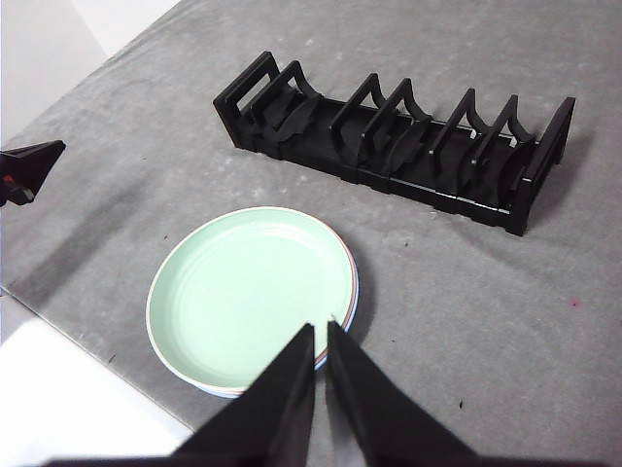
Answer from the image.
The camera is separated from pixel (577, 320) by 37 centimeters.
A straight line from pixel (245, 268) to pixel (319, 198) would be 12 centimeters long.
From where the picture was taken, pixel (399, 311) is about 42 centimeters away.
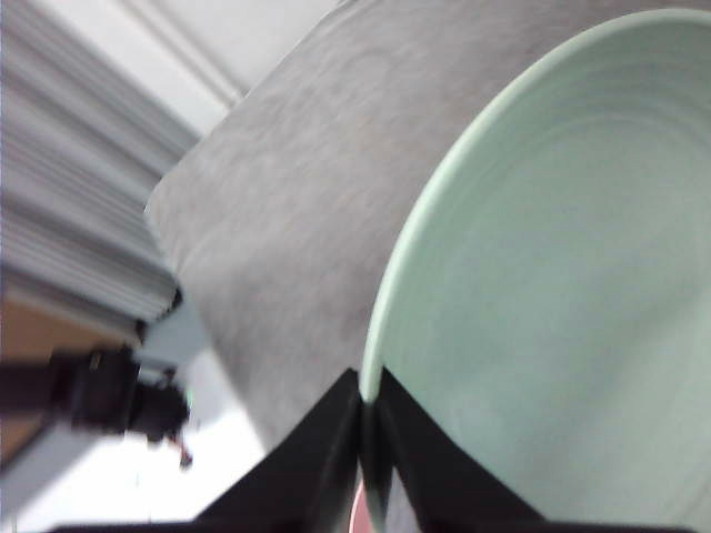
The camera is separated from pixel (350, 502) by 10 centimeters.
A straight line from pixel (501, 188) to pixel (651, 59) would be 5 centimeters long.
From where the picture was taken, pixel (198, 50) is about 137 centimeters away.
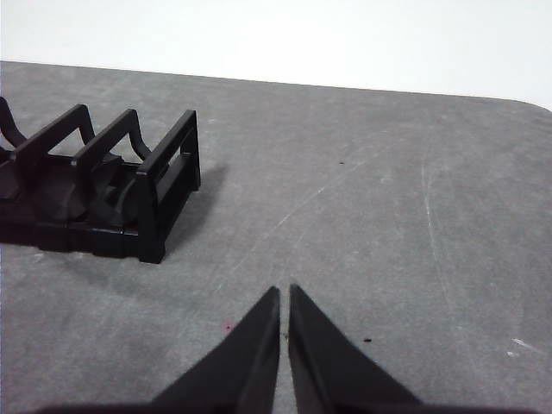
The camera is separated from pixel (475, 377) by 23 centimeters.
A straight line from pixel (260, 21) to pixel (173, 329) would be 55 centimeters long.
From where the picture was taken, pixel (25, 259) is about 29 centimeters away.
